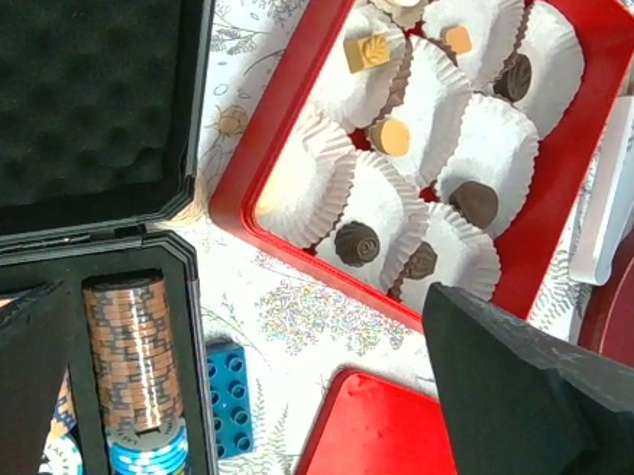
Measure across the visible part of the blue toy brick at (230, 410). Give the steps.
Physical size ≈ 6.8 cm
Edge pixels: (223, 342), (236, 455)
Size in the image = √((236 - 223)² + (455 - 342)²) = 114 px
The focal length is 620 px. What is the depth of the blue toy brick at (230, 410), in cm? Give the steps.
Depth = focal length · physical size / size in the image = 620 · 6.8 / 114 = 37.0 cm
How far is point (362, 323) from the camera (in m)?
0.416
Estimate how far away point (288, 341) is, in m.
0.396
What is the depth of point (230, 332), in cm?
38.1
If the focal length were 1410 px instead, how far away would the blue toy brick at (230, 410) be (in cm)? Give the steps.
Depth = focal length · physical size / size in the image = 1410 · 6.8 / 114 = 84.1 cm
